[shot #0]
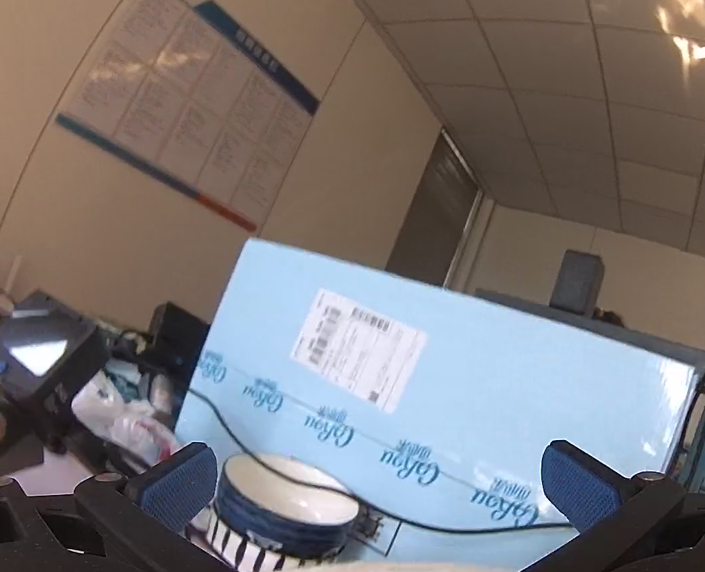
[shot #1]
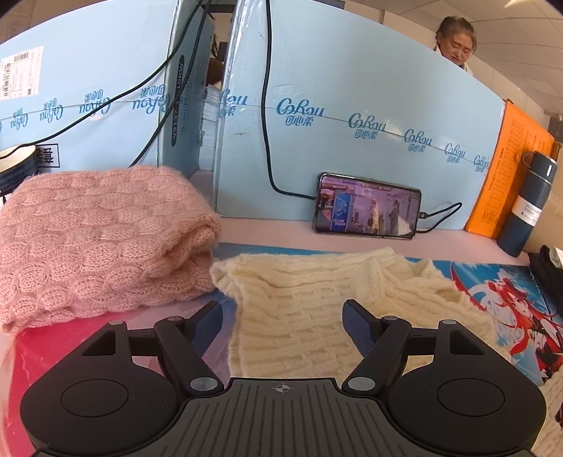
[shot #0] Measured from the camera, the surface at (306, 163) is 100.6 in away.
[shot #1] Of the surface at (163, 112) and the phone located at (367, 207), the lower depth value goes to the surface at (163, 112).
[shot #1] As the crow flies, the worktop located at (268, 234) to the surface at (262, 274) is 4.7 in.
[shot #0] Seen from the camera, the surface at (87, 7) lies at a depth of 55.4 in.
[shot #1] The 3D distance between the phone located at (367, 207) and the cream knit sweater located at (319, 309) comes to 7.3 in.
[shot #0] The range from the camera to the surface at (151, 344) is 23.1 in.
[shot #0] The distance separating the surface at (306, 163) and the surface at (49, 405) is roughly 94.0 in.
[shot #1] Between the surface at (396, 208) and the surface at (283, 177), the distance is 6.4 in.
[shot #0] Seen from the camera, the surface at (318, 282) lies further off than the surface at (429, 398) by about 3.8 in.
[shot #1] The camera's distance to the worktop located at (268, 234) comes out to 12.2 in.
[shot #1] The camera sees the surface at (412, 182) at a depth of 13.9 in.
